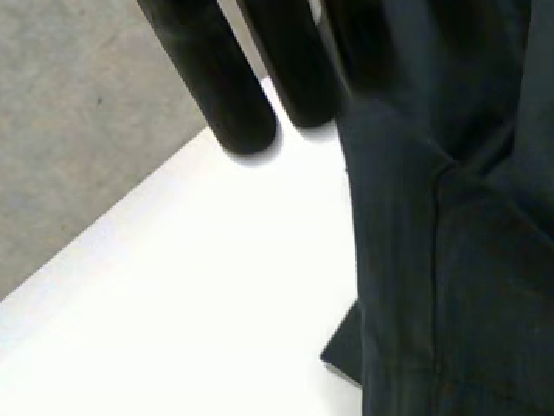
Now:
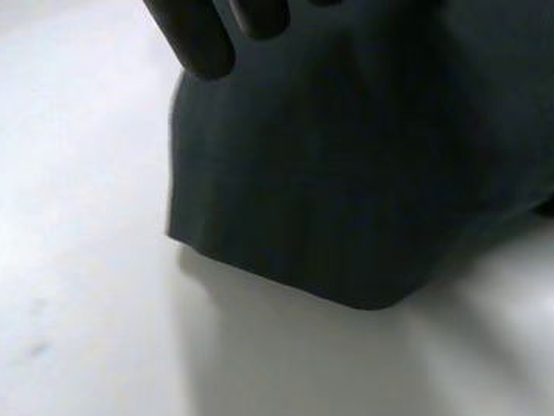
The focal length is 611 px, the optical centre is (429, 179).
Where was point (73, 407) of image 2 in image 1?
out of view
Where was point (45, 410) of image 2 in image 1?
out of view
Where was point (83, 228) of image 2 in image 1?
out of view
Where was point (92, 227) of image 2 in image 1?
out of view
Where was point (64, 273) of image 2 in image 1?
out of view
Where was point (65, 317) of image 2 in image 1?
out of view
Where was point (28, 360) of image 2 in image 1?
out of view
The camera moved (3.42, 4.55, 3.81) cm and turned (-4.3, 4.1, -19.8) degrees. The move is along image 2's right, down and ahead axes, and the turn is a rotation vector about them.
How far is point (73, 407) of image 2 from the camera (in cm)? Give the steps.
In image 1: out of view, so can't triangulate
Depth by eye: about 18.1 cm
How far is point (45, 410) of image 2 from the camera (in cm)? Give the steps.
In image 1: out of view, so can't triangulate
Depth by eye: about 18.2 cm
